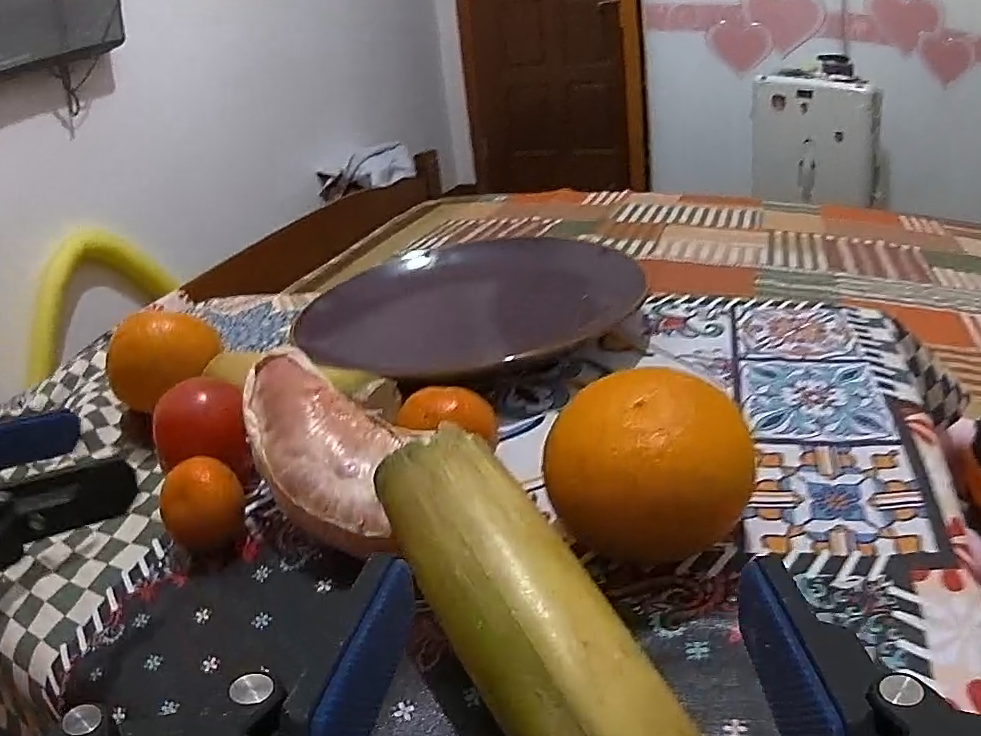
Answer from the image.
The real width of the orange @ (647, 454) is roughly 59 mm.
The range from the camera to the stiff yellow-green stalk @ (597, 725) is 104 mm.
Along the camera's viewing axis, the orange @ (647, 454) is 160 mm out.
